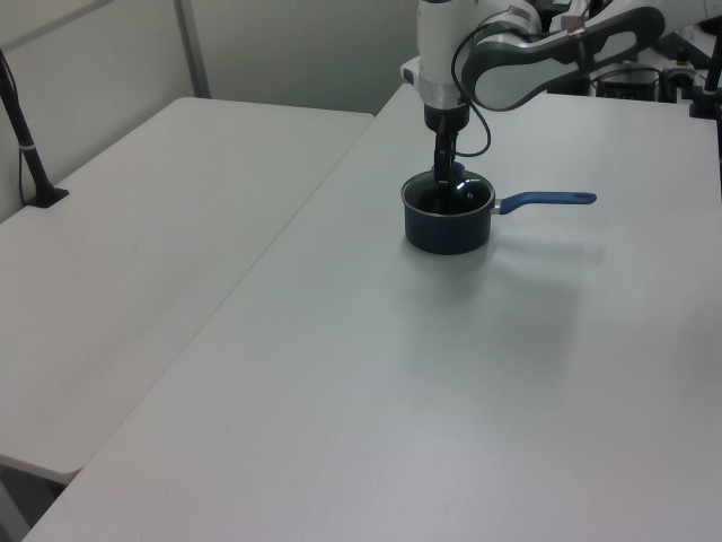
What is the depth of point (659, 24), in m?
0.85
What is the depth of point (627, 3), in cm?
85.5
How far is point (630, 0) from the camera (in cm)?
85.5
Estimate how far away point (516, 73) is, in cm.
90.9
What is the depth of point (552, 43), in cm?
88.8
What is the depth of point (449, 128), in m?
1.11
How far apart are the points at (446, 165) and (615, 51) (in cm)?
33.1
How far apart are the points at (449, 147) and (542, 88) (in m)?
0.24
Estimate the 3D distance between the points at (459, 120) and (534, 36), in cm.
19.0
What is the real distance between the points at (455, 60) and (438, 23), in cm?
6.5
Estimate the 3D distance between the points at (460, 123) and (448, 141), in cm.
3.7
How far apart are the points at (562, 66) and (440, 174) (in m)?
0.31
